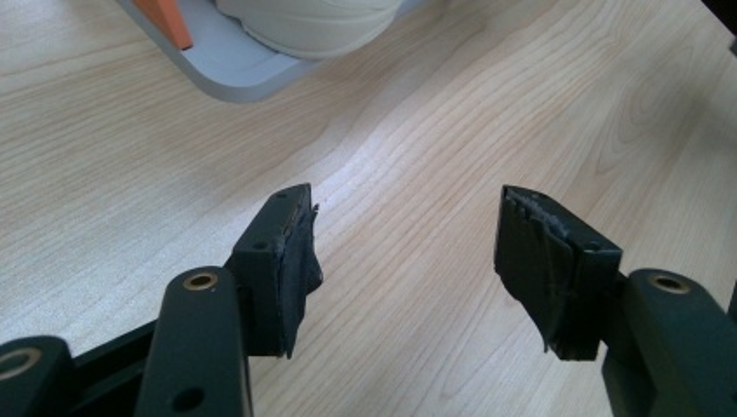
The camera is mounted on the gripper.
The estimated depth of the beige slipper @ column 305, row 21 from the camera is 6.4 inches.
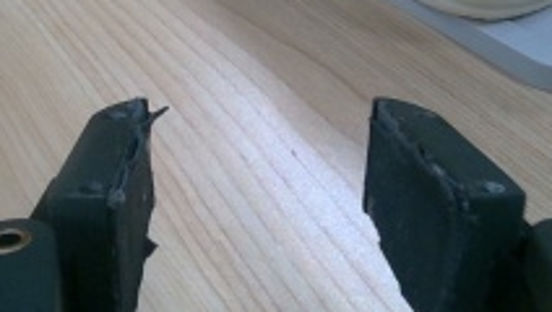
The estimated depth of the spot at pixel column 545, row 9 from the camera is 7.5 inches.
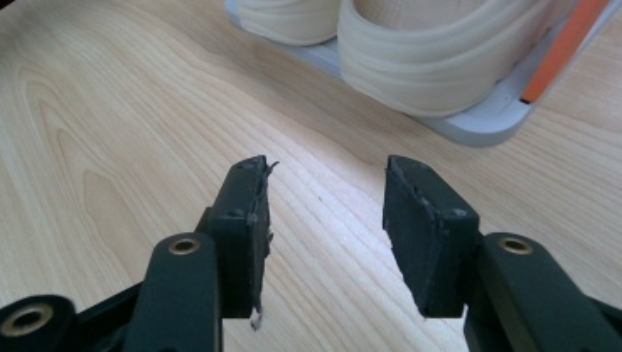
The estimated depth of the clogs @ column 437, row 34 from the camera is 6.1 inches.
